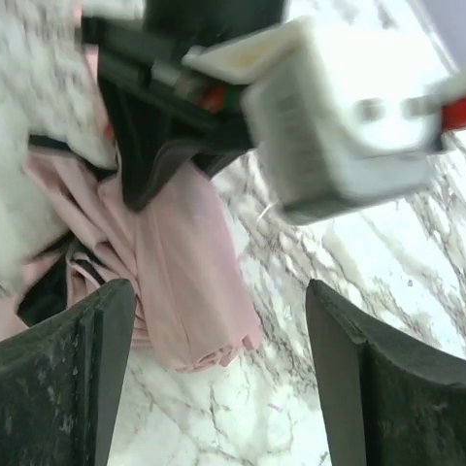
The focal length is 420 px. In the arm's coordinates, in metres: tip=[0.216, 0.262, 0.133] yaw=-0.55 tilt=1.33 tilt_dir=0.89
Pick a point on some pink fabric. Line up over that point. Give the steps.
Pink fabric: pixel (163, 247)
Where the gripper would land: (218, 288)
Error right in the image ≈ 0.001 m
Error up in the image ≈ 0.042 m
Image right, in the arm's axes = (cos(yaw), sin(yaw)) = (cos(-0.55), sin(-0.55)) = (0.853, -0.523)
Image up, in the arm's axes = (-sin(yaw), cos(yaw)) = (0.523, 0.853)
Move = error right × image right + error up × image up = 0.001 × (0.853, -0.523) + 0.042 × (0.523, 0.853) = (0.023, 0.035) m
Goal = tip + move = (0.216, 0.262) + (0.023, 0.035) = (0.239, 0.297) m
Distance to move = √(0.023² + 0.035²) = 0.042 m
Lined up already (within 0.02 m)? 0.042 ≥ 0.02, so no
